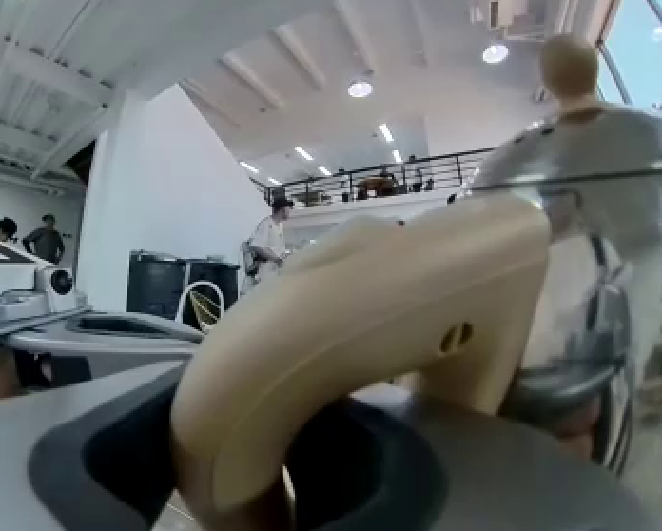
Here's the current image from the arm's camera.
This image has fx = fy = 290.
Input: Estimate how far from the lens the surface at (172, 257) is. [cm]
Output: 237.6 centimeters
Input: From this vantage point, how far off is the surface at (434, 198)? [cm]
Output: 610.7 centimeters
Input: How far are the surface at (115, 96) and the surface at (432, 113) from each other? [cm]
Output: 673.7 centimeters
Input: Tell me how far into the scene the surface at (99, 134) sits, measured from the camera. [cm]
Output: 218.2 centimeters
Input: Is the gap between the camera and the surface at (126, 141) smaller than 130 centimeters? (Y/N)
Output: N
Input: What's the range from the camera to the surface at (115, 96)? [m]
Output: 1.803 meters
